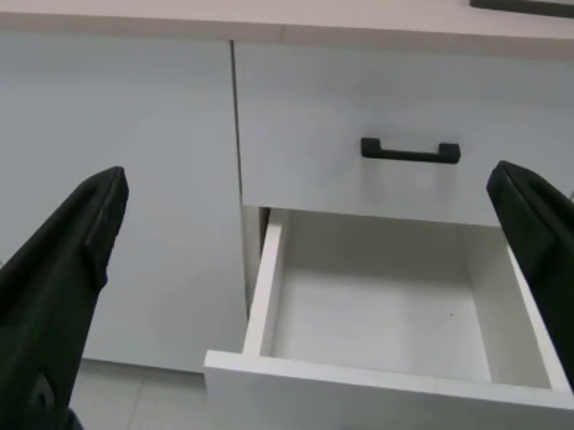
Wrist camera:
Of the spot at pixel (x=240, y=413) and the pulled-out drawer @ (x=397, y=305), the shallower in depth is the spot at pixel (x=240, y=413).
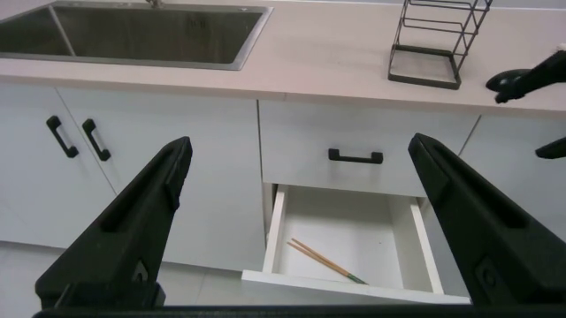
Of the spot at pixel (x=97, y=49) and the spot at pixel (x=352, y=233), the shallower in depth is the spot at pixel (x=352, y=233).
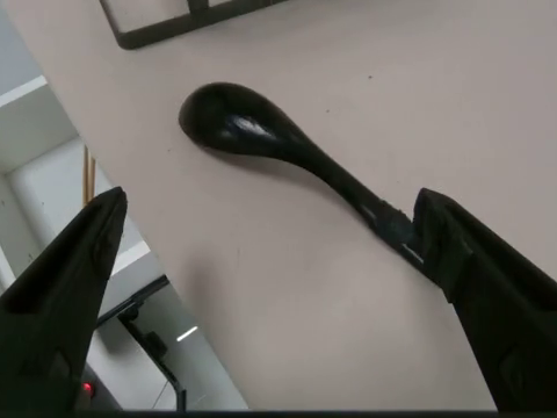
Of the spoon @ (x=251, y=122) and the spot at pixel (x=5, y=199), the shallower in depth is the spoon @ (x=251, y=122).
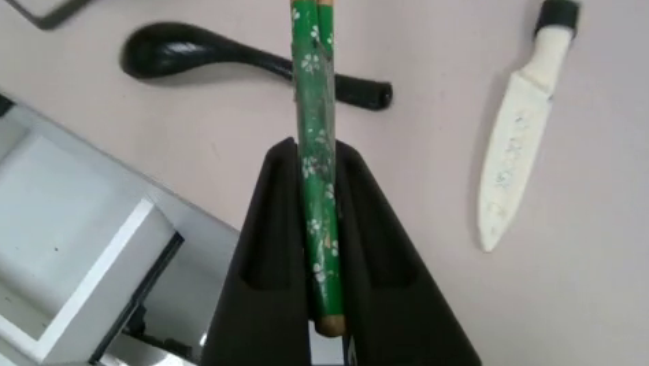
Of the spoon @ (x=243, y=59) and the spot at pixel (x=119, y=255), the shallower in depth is the spoon @ (x=243, y=59).
